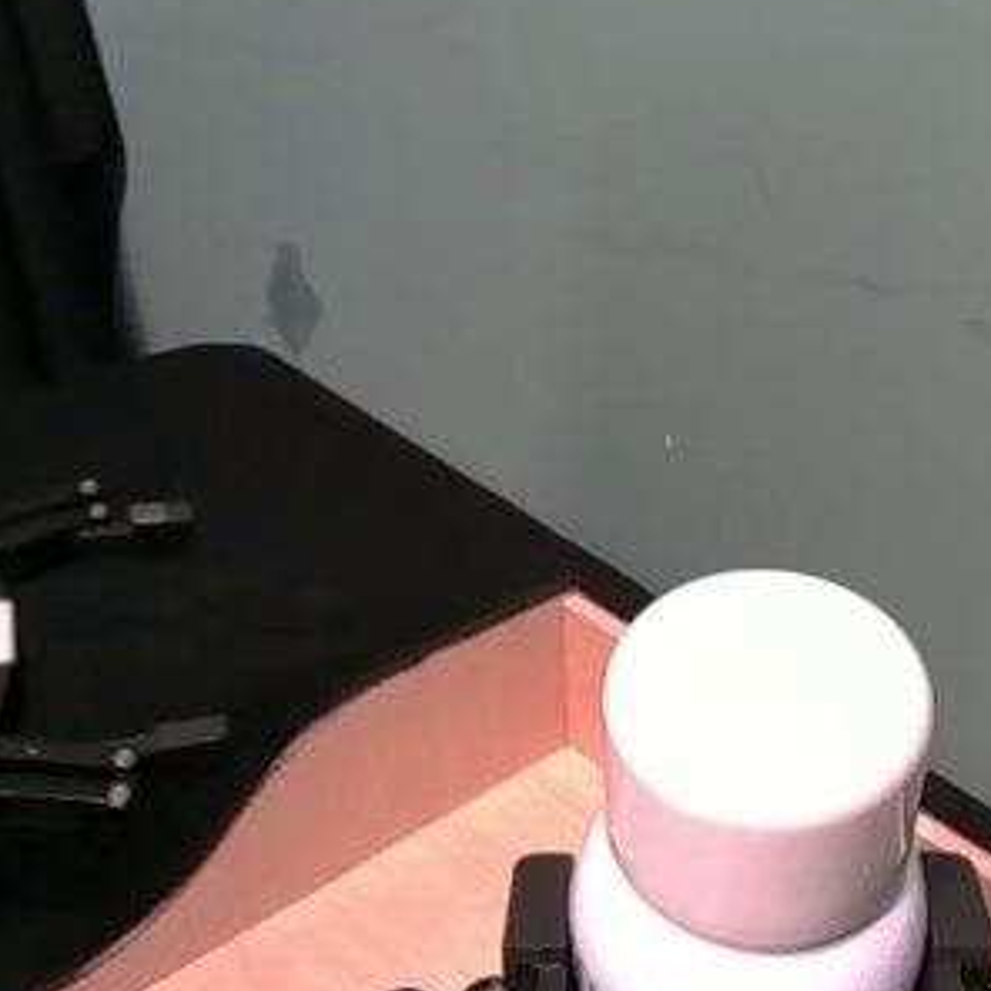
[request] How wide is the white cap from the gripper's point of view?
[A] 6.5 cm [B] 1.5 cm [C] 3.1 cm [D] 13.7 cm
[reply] [C]
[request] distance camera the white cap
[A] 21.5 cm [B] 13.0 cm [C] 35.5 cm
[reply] [B]
